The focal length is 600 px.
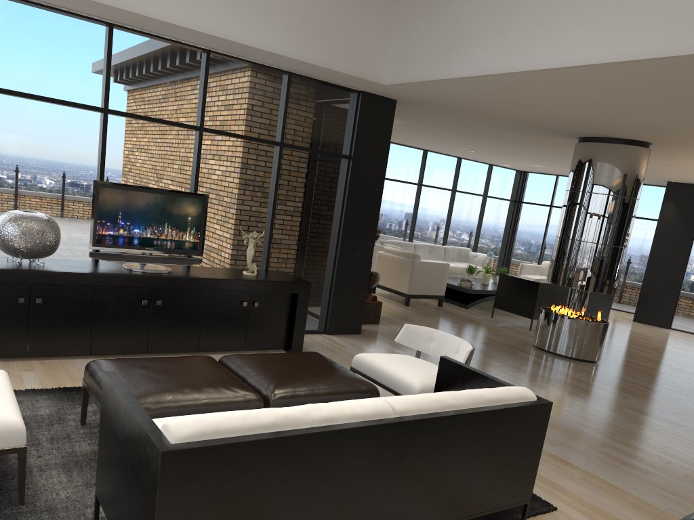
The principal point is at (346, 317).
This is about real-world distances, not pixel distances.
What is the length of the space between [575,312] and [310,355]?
4.63 meters

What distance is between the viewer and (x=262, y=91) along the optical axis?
5930 mm

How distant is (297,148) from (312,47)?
1.09 metres

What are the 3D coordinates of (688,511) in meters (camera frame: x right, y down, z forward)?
(2.16, 1.23, 3.79)

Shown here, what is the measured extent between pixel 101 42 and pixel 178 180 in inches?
50.9

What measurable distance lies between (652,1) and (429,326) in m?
5.13

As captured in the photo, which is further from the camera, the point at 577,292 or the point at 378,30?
the point at 577,292

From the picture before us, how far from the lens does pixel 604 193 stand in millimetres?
7199

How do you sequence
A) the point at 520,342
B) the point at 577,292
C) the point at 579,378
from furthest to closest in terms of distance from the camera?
the point at 520,342 > the point at 577,292 > the point at 579,378

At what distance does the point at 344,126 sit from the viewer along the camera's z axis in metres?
6.54

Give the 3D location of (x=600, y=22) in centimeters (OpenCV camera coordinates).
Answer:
(171, -199, 403)

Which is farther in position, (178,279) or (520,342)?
(520,342)

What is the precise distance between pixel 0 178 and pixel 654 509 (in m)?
5.42

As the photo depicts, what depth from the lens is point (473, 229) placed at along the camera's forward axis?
13.6 metres

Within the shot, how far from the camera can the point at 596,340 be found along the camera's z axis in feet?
24.6

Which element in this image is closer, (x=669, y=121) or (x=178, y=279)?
(x=178, y=279)

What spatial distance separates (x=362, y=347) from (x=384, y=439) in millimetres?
4215

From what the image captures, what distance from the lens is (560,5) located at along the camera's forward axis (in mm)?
4289

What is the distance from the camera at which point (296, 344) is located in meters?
5.95

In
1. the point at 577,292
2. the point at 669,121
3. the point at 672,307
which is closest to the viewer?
the point at 669,121

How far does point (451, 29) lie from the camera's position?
518cm

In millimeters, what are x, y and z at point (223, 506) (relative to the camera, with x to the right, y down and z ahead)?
(-434, 670, 2112)

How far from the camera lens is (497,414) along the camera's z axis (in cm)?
285
